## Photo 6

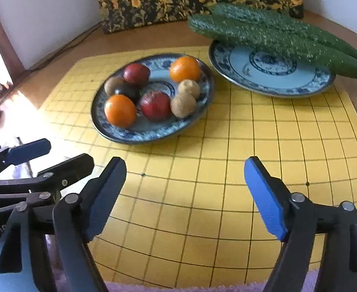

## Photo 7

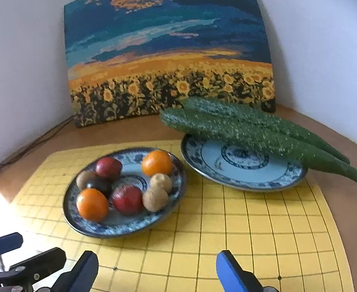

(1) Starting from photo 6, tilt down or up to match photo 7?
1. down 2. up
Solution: 2. up
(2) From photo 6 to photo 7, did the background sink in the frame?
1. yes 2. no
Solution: 1. yes
